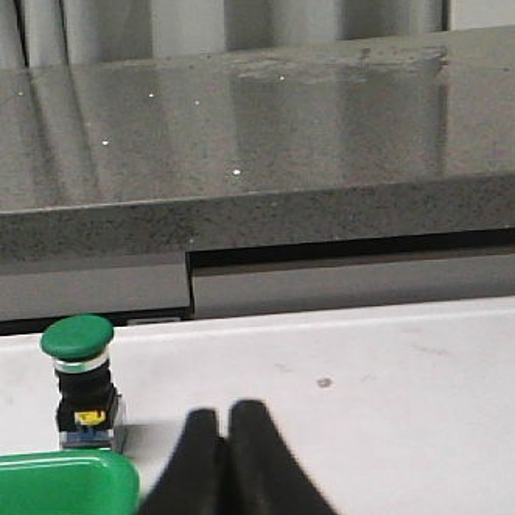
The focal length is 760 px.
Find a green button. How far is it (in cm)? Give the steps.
Pixel: (80, 336)
Edge pixels: (42, 337), (112, 337)
Size in pixels = 112 − 42 = 70 px
Actual size ≈ 3.7 cm
Distance = focal length × actual size / size in pixels = 760 × 3.7 / 70 = 40.2 cm
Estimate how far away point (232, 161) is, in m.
0.588
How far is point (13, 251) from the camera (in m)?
0.531
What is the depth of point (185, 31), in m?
1.132
